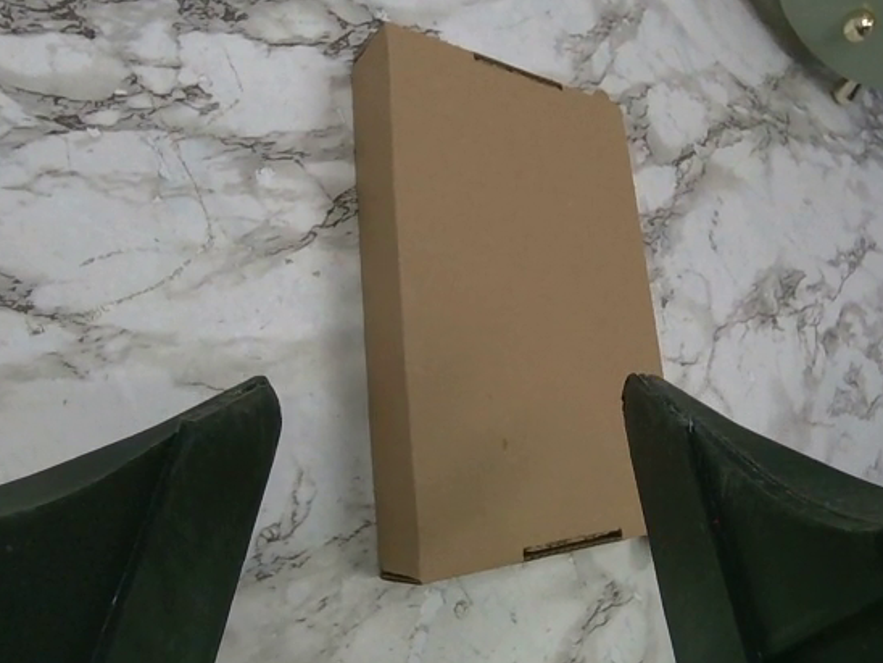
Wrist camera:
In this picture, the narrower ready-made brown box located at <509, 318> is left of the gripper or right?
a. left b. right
b
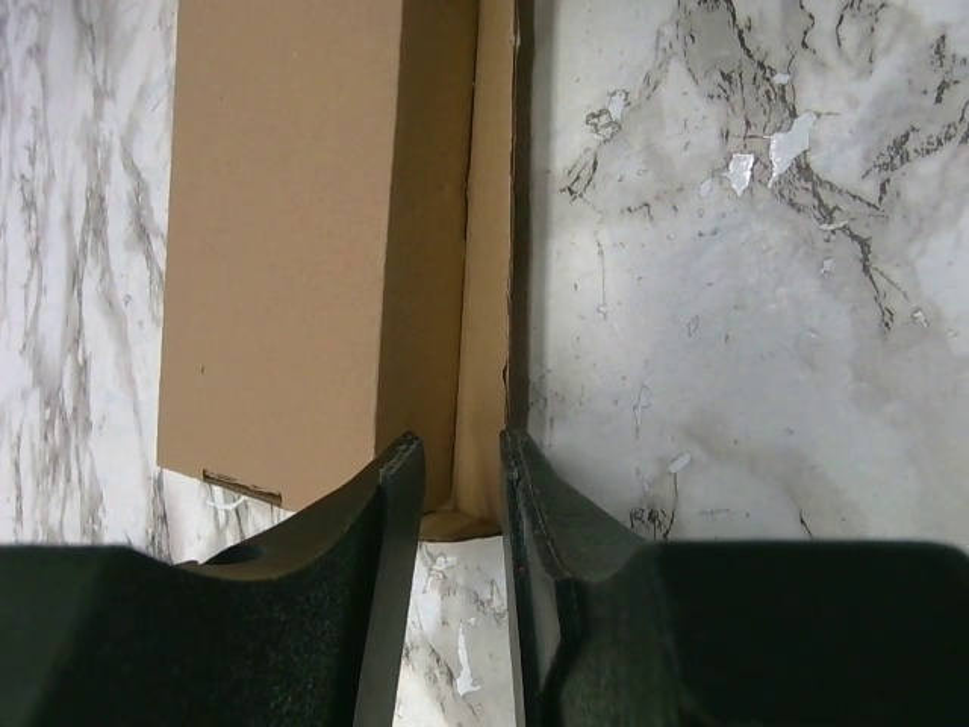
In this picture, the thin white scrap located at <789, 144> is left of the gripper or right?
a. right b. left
a
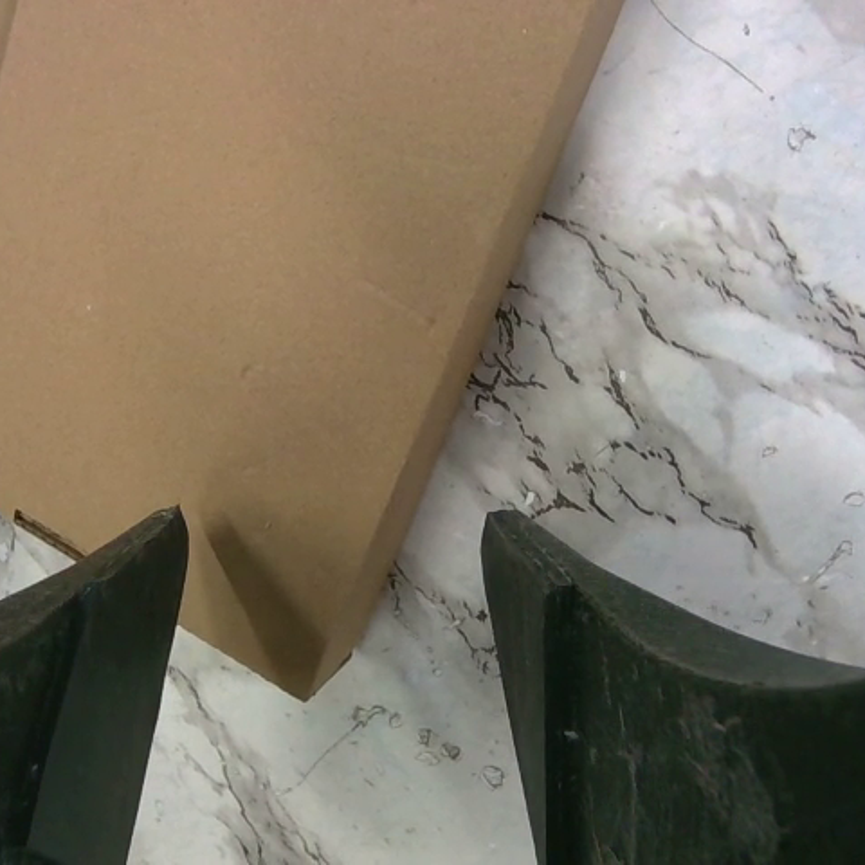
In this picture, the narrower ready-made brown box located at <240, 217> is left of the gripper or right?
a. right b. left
b
